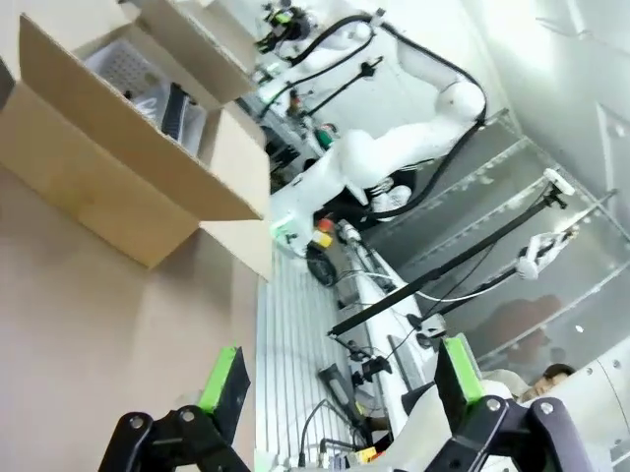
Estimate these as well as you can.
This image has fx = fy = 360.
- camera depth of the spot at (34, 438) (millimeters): 184
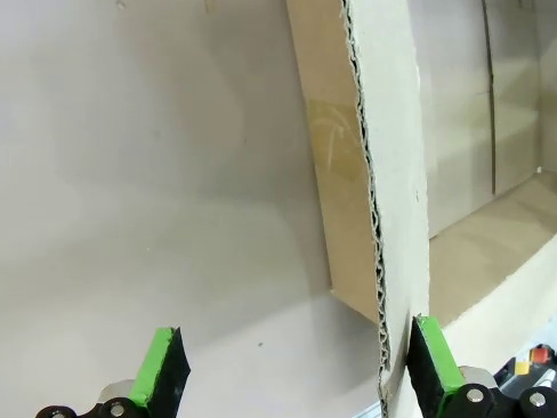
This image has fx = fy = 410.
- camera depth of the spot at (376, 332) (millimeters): 381
